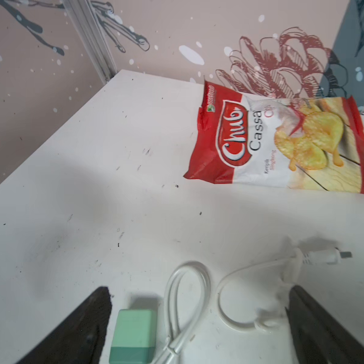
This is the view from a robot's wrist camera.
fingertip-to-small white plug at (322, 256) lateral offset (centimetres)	14.4 right
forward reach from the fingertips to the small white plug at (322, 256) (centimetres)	11.0
